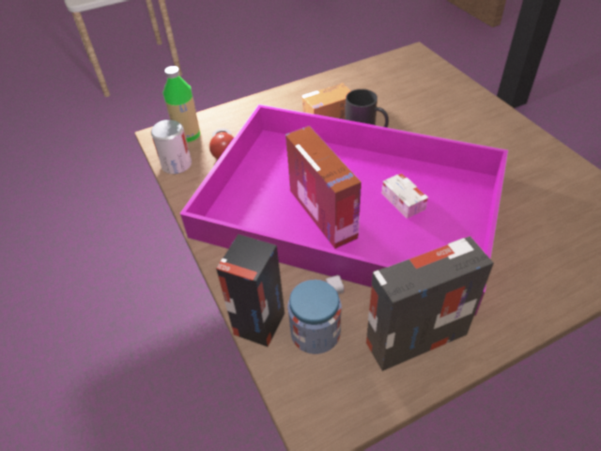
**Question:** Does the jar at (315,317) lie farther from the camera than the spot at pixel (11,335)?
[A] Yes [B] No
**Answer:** B

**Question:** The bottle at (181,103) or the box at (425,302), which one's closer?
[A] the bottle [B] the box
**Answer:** B

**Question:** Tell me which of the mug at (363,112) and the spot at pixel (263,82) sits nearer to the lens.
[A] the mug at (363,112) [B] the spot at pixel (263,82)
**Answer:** A

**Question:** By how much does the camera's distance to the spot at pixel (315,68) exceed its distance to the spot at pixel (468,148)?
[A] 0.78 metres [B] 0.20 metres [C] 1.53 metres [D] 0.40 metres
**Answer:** C

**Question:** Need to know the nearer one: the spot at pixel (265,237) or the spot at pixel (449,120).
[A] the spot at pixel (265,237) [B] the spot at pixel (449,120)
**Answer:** A

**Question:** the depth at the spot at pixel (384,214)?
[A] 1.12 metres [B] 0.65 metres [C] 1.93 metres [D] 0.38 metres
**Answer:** A

